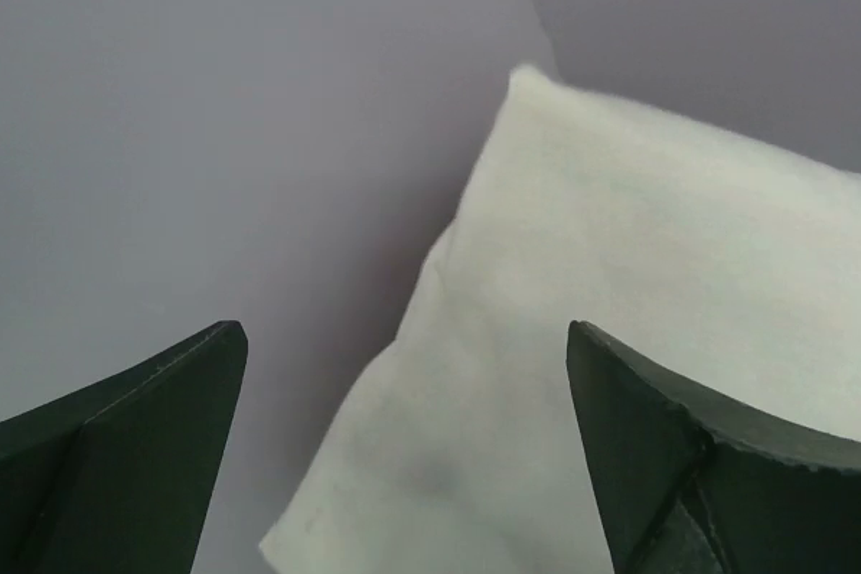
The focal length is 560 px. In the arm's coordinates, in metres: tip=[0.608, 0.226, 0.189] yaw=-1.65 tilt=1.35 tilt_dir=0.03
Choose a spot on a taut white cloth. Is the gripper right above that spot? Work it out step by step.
Taut white cloth: at (721, 251)
Where the gripper would land: (486, 385)
Offset right in the picture ≈ 0.084 m
Offset up in the picture ≈ 0.037 m
Picture right, in the arm's axes = (cos(yaw), sin(yaw)) = (cos(-1.65), sin(-1.65)) = (-0.079, -0.997)
Picture up, in the arm's axes = (-sin(yaw), cos(yaw)) = (0.997, -0.079)
Move = offset right * picture right + offset up * picture up = 0.084 * (-0.079, -0.997) + 0.037 * (0.997, -0.079) = (0.030, -0.087) m
Goal = tip + move = (0.608, 0.226) + (0.030, -0.087) = (0.638, 0.139) m
Length of the move = sqrt(0.030^2 + (-0.087)^2) = 0.092 m
Lined up (within 0.02 m)? 0.092 >= 0.02, so no
